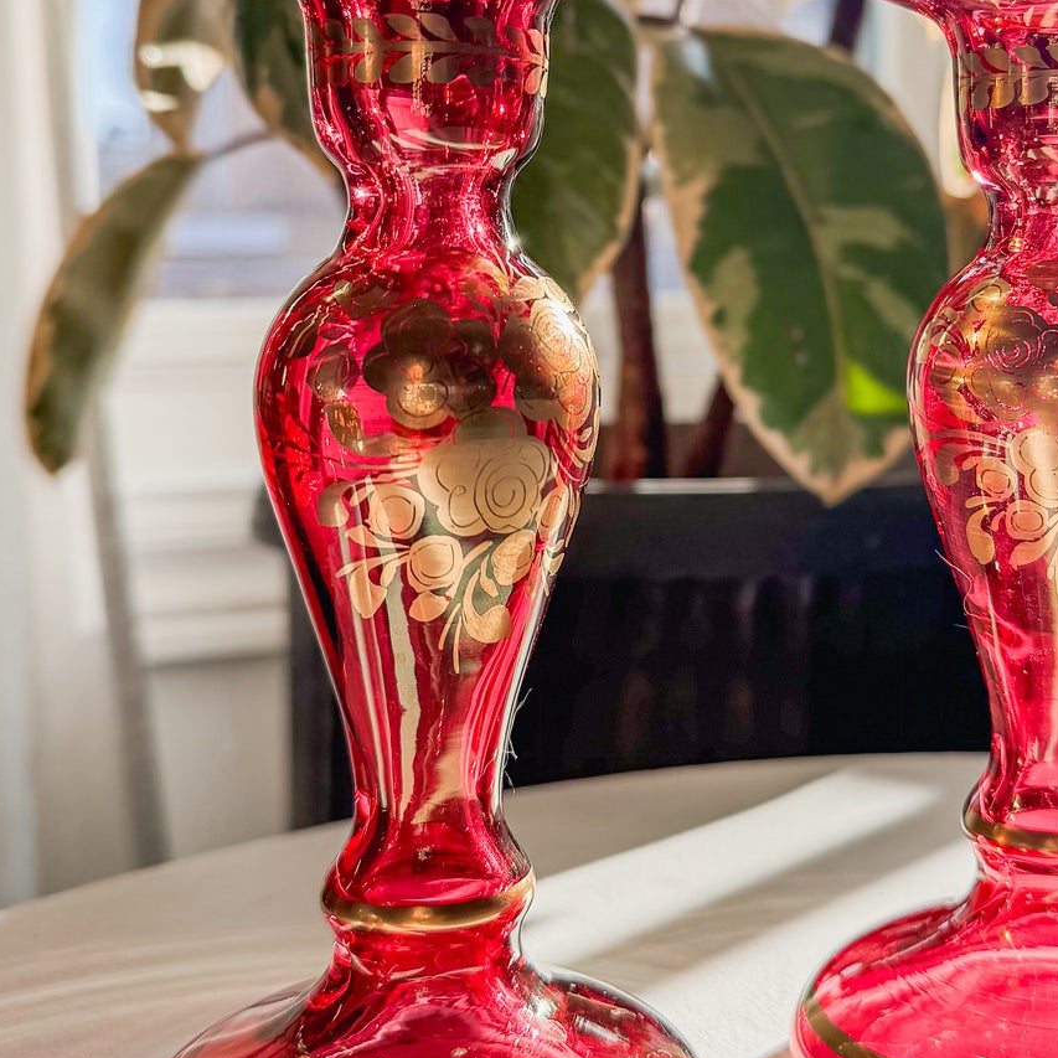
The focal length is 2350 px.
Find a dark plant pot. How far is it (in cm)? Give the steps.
Position in the image: (717, 638)
Edges: (294, 717), (954, 594)
Span in the image = sqrt((954 - 294)^2 + (717 - 594)^2) = 671 px
Actual span: about 19.1 cm
Distance from the camera = focal length * actual span / span in the image = 2350 * 19.1 / 671 = 66.9 cm
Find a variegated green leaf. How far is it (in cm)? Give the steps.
Position in the image: (801, 243)
Edges: (748, 32), (858, 483)
Span in the image = sqrt((858 - 748)^2 + (483 - 32)^2) = 464 px
Actual span: about 11.7 cm
Distance from the camera = focal length * actual span / span in the image = 2350 * 11.7 / 464 = 59.3 cm
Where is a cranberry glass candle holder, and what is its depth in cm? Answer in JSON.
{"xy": [417, 545], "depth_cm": 34.4}
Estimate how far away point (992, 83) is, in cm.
38.6
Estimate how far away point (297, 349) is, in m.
0.348
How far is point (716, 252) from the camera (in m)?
0.596
